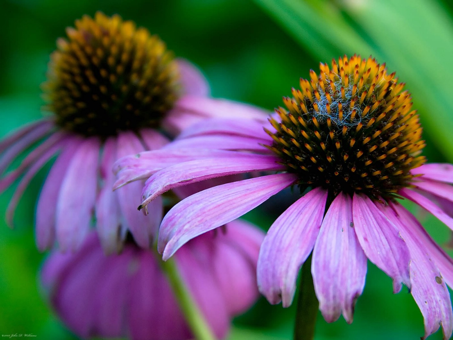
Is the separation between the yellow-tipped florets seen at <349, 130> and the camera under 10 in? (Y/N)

Y

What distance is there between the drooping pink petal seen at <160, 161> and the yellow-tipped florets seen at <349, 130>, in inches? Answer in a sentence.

The direct distance between the drooping pink petal seen at <160, 161> and the yellow-tipped florets seen at <349, 130> works out to 1.6 in.

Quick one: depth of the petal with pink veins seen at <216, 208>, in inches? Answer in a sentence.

The depth at the petal with pink veins seen at <216, 208> is 5.3 in.

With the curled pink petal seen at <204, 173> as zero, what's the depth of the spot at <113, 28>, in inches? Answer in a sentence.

The spot at <113, 28> is more remote from the camera than the curled pink petal seen at <204, 173> by 2.3 in.

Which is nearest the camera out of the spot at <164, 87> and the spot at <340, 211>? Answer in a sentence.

Of the two, the spot at <164, 87> and the spot at <340, 211>, the one nearest the camera is the spot at <340, 211>.

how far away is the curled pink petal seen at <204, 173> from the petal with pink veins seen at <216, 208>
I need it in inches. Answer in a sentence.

The straight-line distance between the petal with pink veins seen at <216, 208> and the curled pink petal seen at <204, 173> is 0.4 in.

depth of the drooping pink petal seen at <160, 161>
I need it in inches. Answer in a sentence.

The depth of the drooping pink petal seen at <160, 161> is 5.9 in.

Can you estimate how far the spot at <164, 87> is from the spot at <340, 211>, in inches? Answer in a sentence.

The segment joining the spot at <340, 211> and the spot at <164, 87> has a length of 3.2 in.

